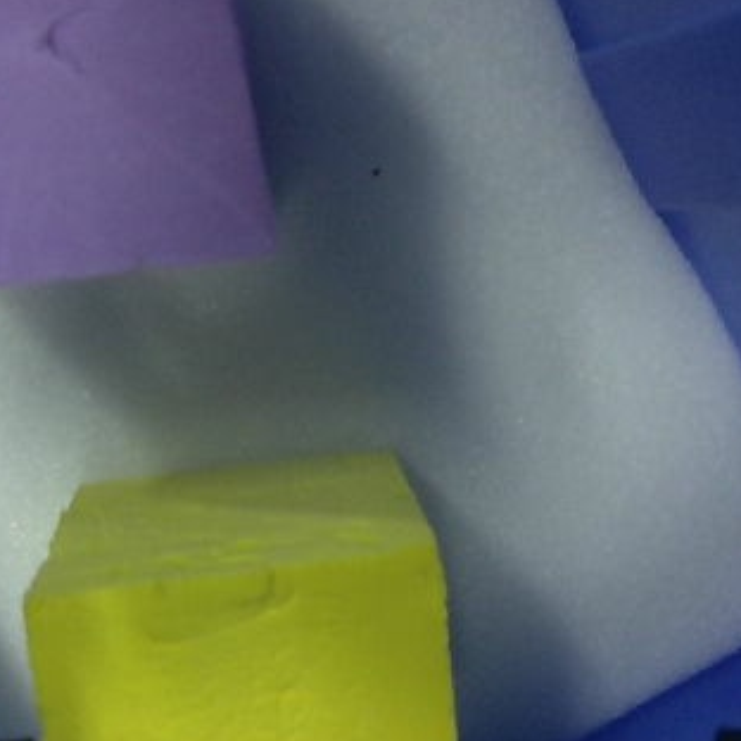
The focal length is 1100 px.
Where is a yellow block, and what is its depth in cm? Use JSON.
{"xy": [248, 699], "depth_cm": 15.6}
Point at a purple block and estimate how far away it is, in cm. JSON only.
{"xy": [13, 46], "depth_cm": 13.9}
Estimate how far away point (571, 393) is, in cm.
21.1
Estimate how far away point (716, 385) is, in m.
0.21
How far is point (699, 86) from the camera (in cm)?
16.3
